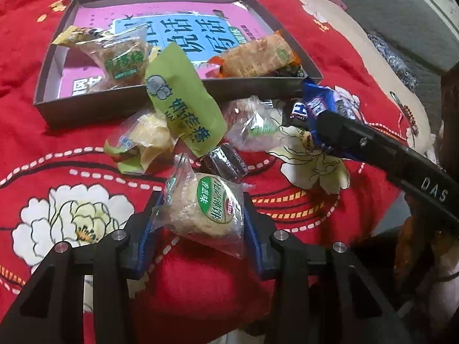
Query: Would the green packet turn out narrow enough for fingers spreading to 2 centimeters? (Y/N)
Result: N
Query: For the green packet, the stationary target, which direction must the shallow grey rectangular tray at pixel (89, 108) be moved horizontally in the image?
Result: right
